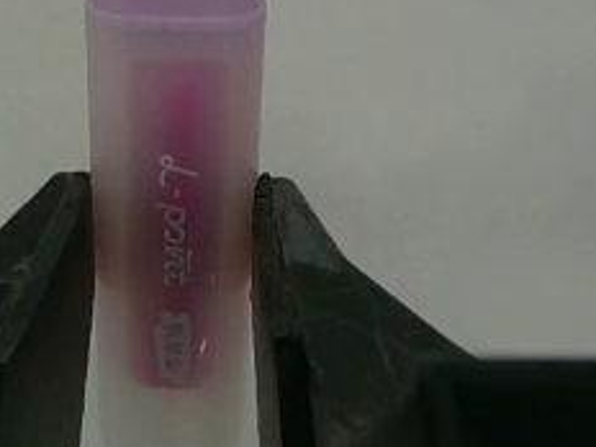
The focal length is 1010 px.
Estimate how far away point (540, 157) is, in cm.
31.9
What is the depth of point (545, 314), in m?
0.32
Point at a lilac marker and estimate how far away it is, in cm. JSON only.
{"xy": [178, 11], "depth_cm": 12.5}
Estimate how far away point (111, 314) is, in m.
0.14
